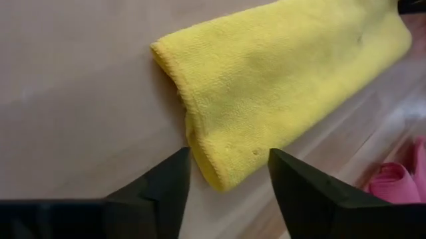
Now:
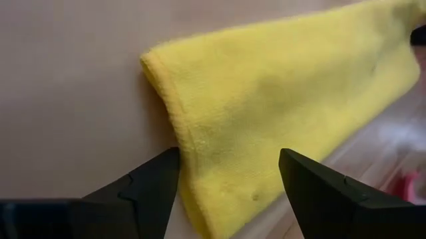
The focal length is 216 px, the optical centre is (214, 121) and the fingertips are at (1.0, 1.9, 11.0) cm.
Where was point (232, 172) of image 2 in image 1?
[233, 132]
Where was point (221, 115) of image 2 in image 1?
[218, 85]
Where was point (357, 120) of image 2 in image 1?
[347, 87]
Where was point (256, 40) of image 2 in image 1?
[242, 25]
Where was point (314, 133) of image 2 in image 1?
[307, 100]
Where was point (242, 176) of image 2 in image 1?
[242, 135]
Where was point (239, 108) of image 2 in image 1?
[233, 79]
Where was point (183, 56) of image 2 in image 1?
[183, 41]
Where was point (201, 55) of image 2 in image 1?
[197, 39]
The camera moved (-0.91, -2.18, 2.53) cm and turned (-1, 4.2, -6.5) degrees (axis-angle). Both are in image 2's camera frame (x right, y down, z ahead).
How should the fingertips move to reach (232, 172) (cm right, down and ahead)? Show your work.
Same point in image 1: (233, 132)
Lens distortion: small
Without the rotation = (233, 132) rotated by (1, -4.2, 6.5) degrees = (216, 129)
Disparity in y = 129 − 172 = -43 px
Pixels from centre = 129 − 121 = 8 px
Depth = (focal length × move down − pixels from centre × move ahead) / disparity = (216 × (-2.18) − 8 × 2.53) / (-43) = (-470.88 − 20.24) / (-43) = -491.12 / (-43) = 11.4 cm
Right of the camera = (x − centre x) × depth / focal length = (232 − 214) × 11.4 / 216 = 1.0 cm
Down from the camera = (y − centre y) × depth / focal length = (172 − 121) × 11.4 / 216 = 2.7 cm
From the fingertips = (right, down, depth) − fingertips = (1.0, 2.7, 11.4) − (1.0, 1.9, 11.0) = (0.0, 0.8, 0.4) cm
Is that point where the fingertips would close? yes
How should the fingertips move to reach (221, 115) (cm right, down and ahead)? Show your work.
Same point in image 1: (218, 85)
Lens distortion: small
Without the rotation = (218, 85) rotated by (1, -4.2, 6.5) degrees = (206, 81)
Disparity in y = 81 − 115 = -34 px
Pixels from centre = 81 − 121 = -40 px
Depth = (focal length × move down − pixels from centre × move ahead) / disparity = (216 × (-2.18) − (-40) × 2.53) / (-34) = (-470.88 − (-101.2)) / (-34) = -369.68 / (-34) = 10.9 cm
Right of the camera = (x − centre x) × depth / focal length = (221 − 214) × 10.9 / 216 = 0.4 cm
Down from the camera = (y − centre y) × depth / focal length = (115 − 121) × 10.9 / 216 = -0.3 cm
From the fingertips = (right, down, depth) − fingertips = (0.4, -0.3, 10.9) − (1.0, 1.9, 11.0) = (-0.6, -2.2, -0.1) cm
Is that point where the fingertips would close? no
